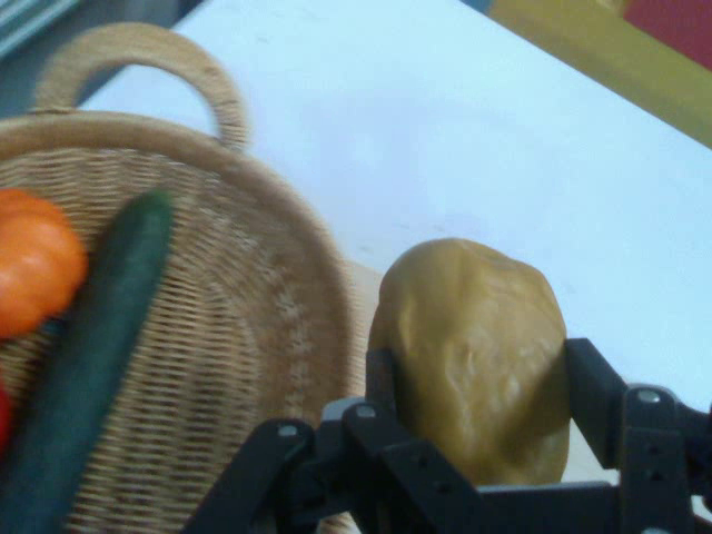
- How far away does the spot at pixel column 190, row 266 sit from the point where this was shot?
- Roughly 40.4 centimeters.
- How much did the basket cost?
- Can't tell from the photo.
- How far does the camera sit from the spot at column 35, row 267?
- Roughly 32.1 centimeters.
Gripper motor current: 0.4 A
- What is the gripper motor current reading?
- 0.4 A
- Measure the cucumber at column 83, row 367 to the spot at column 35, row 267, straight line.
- Roughly 5.3 centimeters.
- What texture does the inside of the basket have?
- It has a woven, ridged wicker texture.
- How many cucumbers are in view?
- One.
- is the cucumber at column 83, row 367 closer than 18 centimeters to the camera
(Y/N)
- N.
